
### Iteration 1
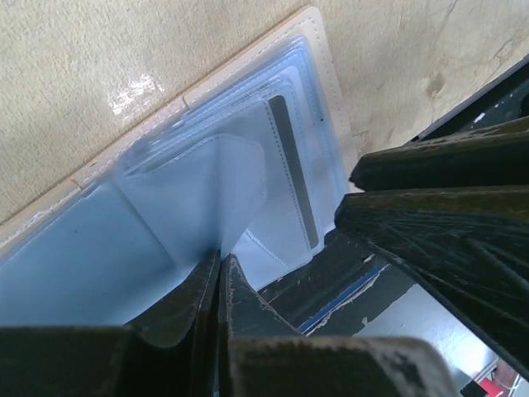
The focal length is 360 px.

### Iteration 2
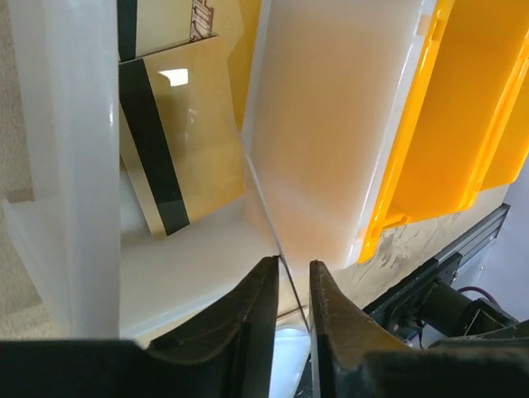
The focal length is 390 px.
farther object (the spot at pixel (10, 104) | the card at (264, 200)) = the card at (264, 200)
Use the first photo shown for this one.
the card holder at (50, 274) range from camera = 115 mm
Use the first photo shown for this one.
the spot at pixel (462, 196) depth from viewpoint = 90 mm
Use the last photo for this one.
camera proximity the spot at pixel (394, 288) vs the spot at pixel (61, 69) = the spot at pixel (61, 69)
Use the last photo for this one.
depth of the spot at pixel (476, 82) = 226 mm
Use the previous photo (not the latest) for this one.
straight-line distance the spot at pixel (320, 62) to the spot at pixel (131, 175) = 82 mm
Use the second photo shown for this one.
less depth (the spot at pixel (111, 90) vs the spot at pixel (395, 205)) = the spot at pixel (111, 90)
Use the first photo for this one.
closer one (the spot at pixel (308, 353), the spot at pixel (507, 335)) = the spot at pixel (308, 353)
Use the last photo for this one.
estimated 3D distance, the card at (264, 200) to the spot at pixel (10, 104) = 114 mm
